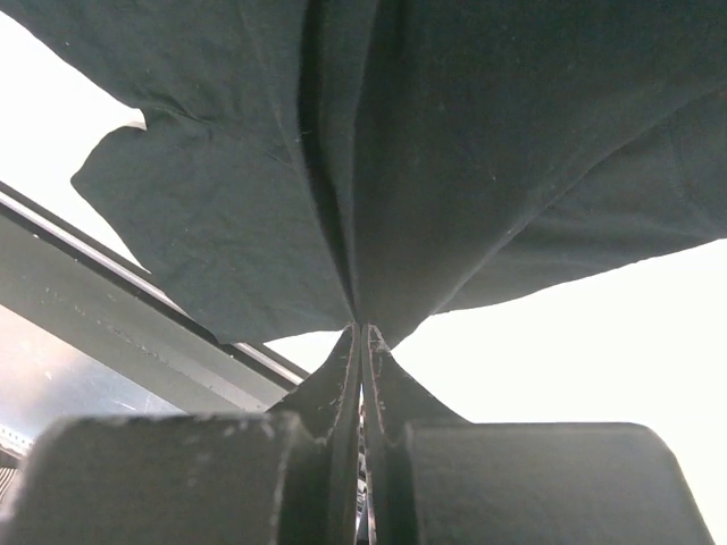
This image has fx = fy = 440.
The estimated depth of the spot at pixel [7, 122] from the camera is 29.8 centimetres.
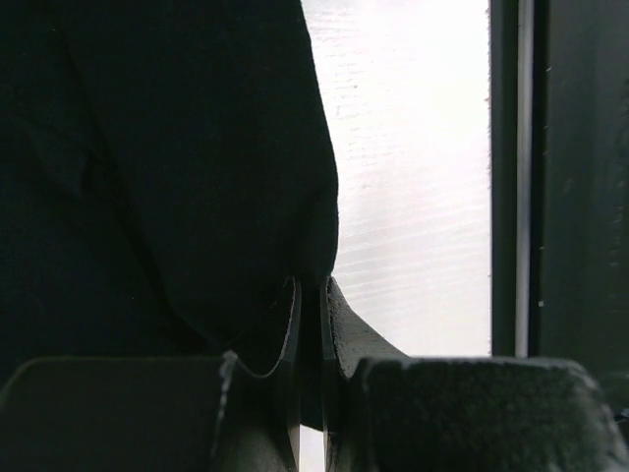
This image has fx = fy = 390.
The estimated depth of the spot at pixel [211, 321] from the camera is 16.5 centimetres.
